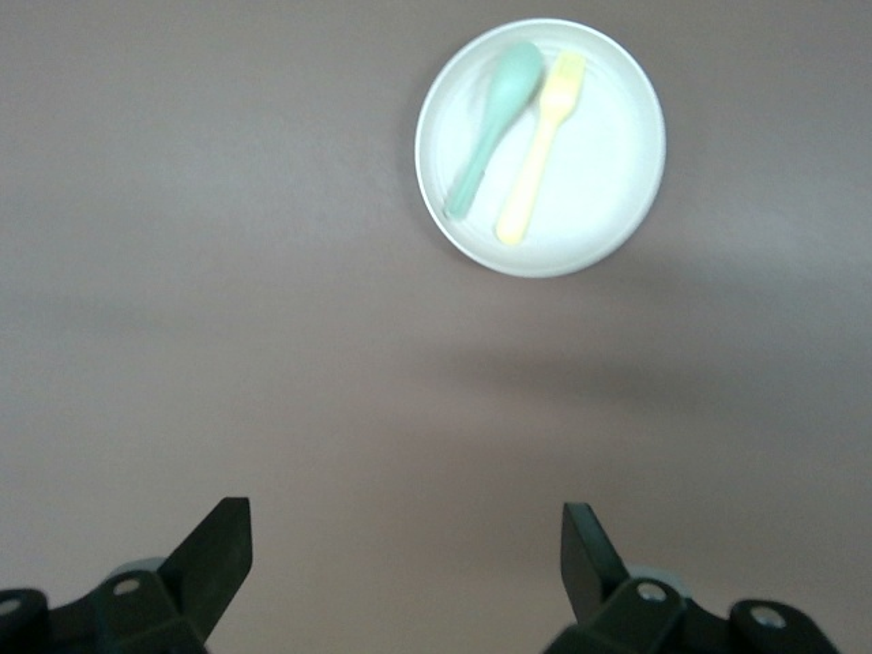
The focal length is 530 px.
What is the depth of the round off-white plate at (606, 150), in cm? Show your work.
Physical size ≈ 20.3 cm
Edge pixels: (414, 148), (665, 148)
Size in the image = 665 - 414 = 251 px
Depth = focal length × physical size / size in the image = 530 × 20.3 / 251 = 42.9 cm
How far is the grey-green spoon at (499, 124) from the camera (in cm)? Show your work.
Physical size ≈ 14.5 cm
Edge pixels: (465, 216), (530, 42)
Size in the image = √((530 - 465)² + (216 - 42)²) = 186 px
Depth = focal length × physical size / size in the image = 530 × 14.5 / 186 = 41.3 cm
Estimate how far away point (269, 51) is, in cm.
44.6
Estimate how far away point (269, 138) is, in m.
0.46
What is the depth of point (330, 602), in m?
0.54
